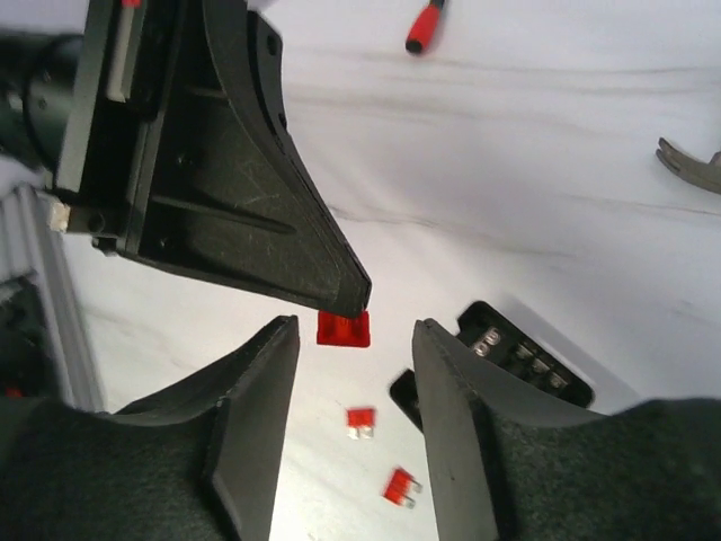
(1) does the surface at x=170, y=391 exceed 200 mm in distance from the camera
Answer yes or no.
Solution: No.
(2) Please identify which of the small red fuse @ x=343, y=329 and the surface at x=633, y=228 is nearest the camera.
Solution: The small red fuse @ x=343, y=329.
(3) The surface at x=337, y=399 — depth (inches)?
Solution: 12.7 in.
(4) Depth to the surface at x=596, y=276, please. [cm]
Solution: 29.5 cm.
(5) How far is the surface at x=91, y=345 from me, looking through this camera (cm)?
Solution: 43.9 cm.
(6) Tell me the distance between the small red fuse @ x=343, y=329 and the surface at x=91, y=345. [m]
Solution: 0.395 m.
